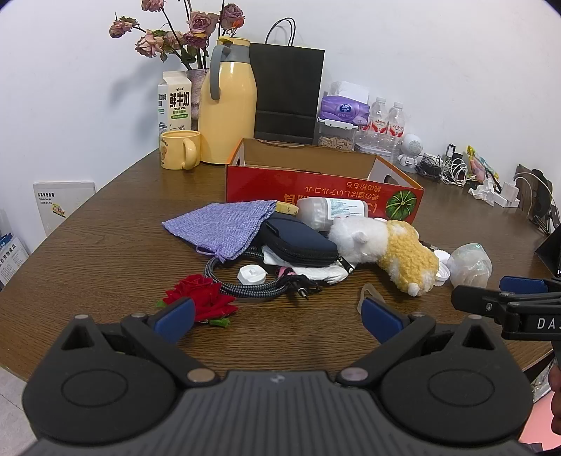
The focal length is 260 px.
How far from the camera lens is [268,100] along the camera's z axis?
2.171 ft

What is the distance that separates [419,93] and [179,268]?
36.69 inches

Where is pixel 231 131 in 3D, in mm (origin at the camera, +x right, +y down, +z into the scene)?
(-109, -237, 562)

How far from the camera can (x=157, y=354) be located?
0.219 feet

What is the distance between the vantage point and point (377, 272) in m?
0.303

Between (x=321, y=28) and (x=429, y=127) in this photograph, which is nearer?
(x=321, y=28)

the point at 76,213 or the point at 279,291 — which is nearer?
the point at 279,291

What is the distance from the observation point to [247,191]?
15.24 inches

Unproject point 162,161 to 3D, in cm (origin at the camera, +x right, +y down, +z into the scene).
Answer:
(-26.9, -16.9, 54.6)

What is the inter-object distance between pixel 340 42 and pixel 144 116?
27.34 inches

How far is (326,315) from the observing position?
0.783 feet

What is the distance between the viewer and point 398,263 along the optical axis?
0.859 ft

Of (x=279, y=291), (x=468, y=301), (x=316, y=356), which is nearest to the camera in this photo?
(x=468, y=301)

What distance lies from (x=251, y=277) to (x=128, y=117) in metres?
0.831

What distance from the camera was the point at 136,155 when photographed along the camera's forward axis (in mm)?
815

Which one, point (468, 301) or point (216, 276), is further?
point (216, 276)

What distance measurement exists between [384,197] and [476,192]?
1.986ft

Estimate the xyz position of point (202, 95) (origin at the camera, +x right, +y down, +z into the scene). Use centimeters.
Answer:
(-17.9, -32.4, 53.2)

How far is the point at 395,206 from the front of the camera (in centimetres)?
40.7

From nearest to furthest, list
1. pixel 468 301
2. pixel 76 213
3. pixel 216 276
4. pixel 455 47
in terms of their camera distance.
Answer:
1. pixel 468 301
2. pixel 216 276
3. pixel 76 213
4. pixel 455 47

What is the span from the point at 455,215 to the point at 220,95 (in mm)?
607

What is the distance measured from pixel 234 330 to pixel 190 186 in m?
0.340

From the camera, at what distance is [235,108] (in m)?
0.540
